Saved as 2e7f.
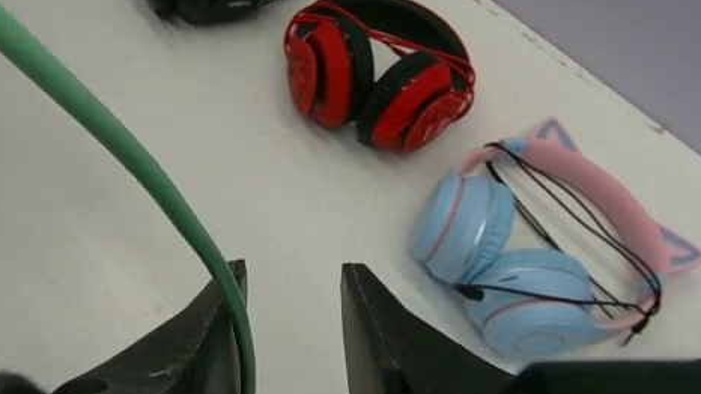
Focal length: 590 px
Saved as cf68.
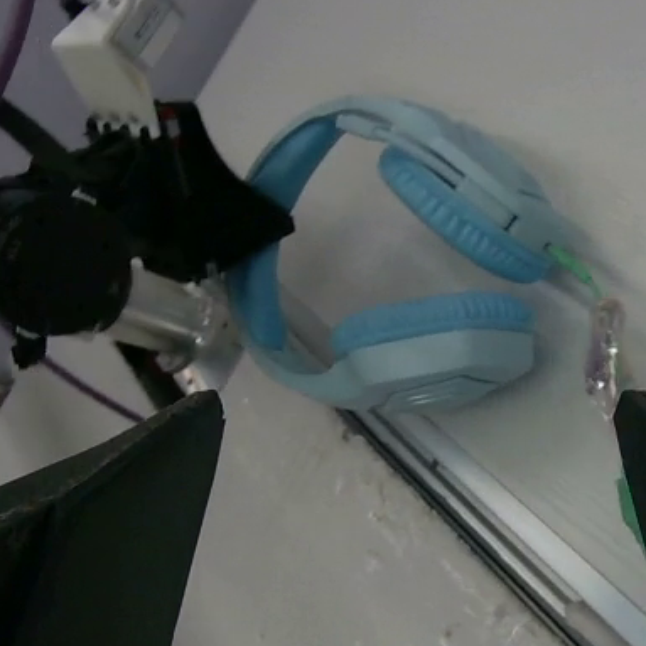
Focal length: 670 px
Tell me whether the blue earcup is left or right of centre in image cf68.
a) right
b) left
a)

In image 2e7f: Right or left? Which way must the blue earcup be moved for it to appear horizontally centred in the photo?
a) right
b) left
b)

